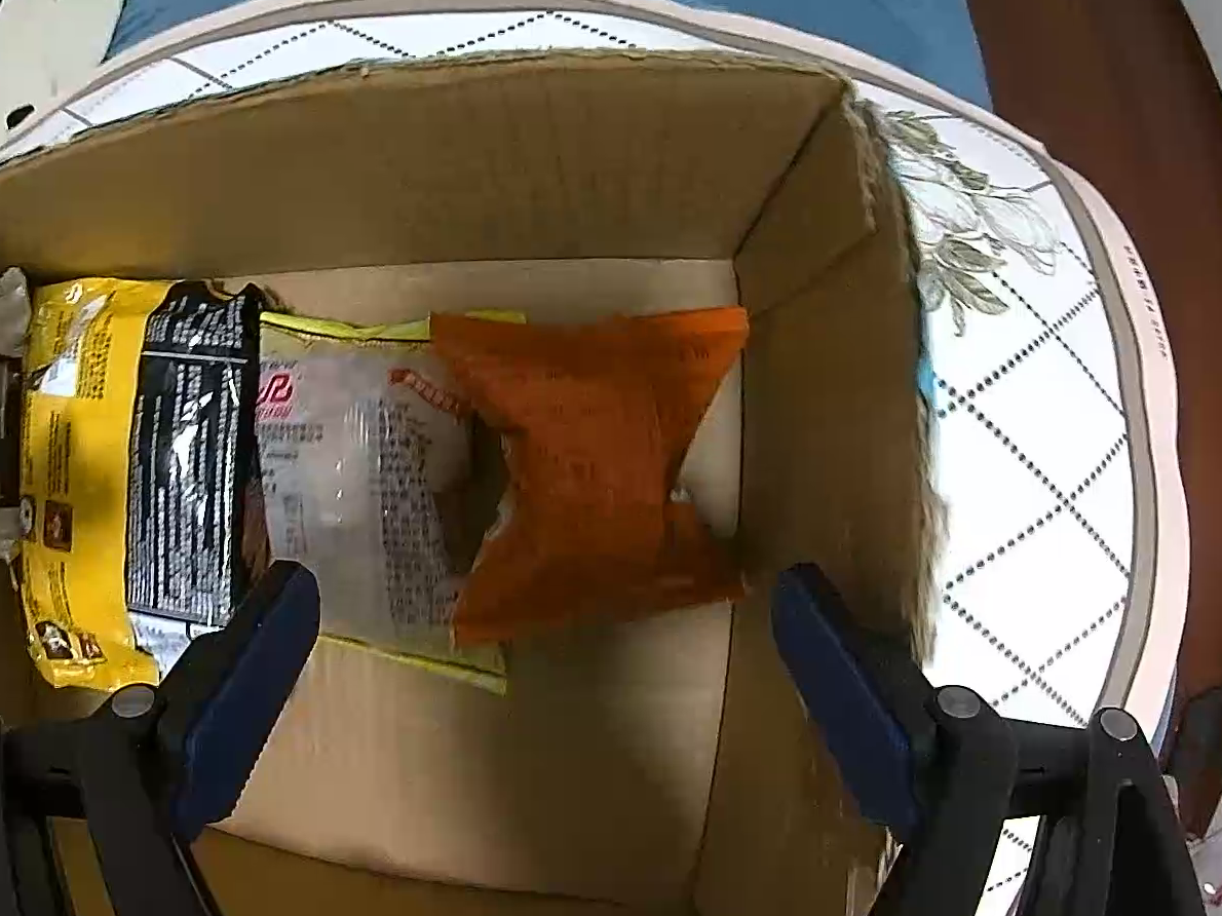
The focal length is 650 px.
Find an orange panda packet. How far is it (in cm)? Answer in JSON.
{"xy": [596, 410], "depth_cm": 15.9}
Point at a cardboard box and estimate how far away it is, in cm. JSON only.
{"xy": [624, 841], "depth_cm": 19.9}
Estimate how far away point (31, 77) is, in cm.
85.4
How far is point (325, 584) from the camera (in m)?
0.179
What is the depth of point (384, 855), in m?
0.211
